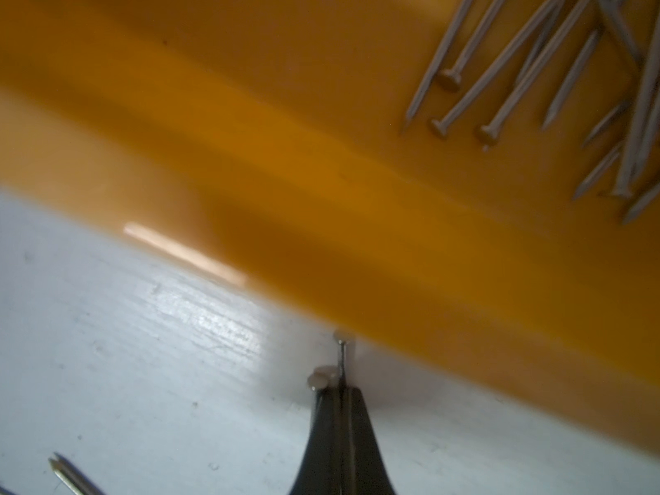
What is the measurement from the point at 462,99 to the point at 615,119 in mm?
43

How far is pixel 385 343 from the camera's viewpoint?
8.9 centimetres

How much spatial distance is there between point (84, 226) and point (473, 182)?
111 mm

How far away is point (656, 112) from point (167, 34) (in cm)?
12.6

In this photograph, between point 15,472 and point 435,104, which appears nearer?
point 435,104

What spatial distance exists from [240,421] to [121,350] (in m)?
0.043

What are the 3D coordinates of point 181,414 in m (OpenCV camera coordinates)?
(-0.049, 0.052, 0.094)

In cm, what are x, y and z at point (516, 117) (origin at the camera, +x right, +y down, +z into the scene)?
(5.1, -3.3, 7.3)

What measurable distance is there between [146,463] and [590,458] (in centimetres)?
15.9

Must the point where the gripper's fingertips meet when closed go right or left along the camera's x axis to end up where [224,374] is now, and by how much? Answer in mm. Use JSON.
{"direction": "left", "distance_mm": 38}

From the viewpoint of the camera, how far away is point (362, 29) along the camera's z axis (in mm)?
68

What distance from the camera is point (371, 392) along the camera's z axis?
0.305ft

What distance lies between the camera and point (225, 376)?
0.299ft

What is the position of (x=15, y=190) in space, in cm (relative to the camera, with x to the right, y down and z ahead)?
(-8.5, -1.4, 7.8)

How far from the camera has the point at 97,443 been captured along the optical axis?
0.317 feet

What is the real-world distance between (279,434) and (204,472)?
0.031 metres

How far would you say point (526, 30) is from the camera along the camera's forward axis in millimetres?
67

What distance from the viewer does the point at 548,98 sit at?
2.82 inches

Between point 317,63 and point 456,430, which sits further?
point 456,430

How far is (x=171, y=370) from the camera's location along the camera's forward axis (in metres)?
0.090

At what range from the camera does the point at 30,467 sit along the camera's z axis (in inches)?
3.89

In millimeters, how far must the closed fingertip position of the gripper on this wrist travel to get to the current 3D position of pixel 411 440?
29

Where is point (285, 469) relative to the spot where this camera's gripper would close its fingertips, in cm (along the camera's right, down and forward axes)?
(-1.9, 2.4, 0.4)

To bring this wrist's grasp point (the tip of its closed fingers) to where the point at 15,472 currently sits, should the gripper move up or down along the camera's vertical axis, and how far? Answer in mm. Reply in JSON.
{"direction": "down", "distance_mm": 22}
